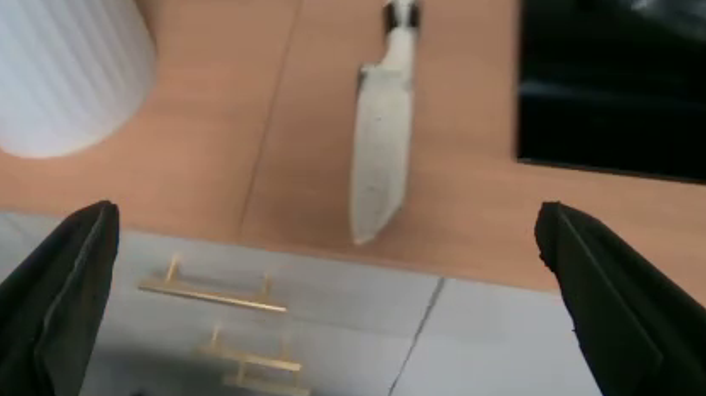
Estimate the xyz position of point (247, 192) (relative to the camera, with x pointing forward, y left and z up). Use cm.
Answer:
(41.8, 8.1, 0.4)

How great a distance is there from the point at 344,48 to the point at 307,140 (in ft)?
0.318

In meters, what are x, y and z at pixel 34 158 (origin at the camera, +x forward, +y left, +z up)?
(0.427, 0.257, 0.032)

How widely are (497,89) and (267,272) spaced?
0.854 feet

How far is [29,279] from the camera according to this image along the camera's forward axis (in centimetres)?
8.9

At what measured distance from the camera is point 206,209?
1.347ft

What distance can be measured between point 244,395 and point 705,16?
95.6 cm

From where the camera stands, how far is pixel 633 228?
417 mm

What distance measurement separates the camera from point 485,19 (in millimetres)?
502

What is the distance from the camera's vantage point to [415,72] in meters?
0.472

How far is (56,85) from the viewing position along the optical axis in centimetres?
37.2

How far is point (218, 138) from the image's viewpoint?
0.439 metres

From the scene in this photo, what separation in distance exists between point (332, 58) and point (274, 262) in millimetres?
185

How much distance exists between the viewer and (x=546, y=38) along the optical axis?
49.1 centimetres

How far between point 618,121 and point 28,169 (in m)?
0.465

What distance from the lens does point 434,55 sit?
481 mm

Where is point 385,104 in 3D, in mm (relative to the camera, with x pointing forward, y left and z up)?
(443, -23, 72)

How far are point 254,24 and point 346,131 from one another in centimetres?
14.0
